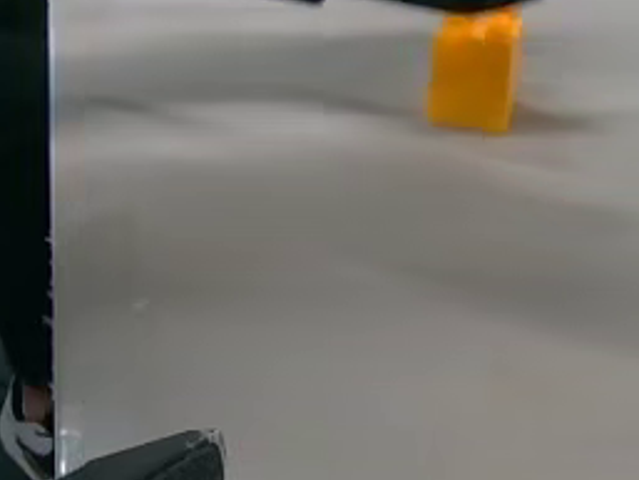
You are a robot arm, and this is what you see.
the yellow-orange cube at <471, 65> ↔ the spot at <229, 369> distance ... 15.6 centimeters
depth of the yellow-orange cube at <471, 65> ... 36.5 centimeters
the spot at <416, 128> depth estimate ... 38.0 centimeters
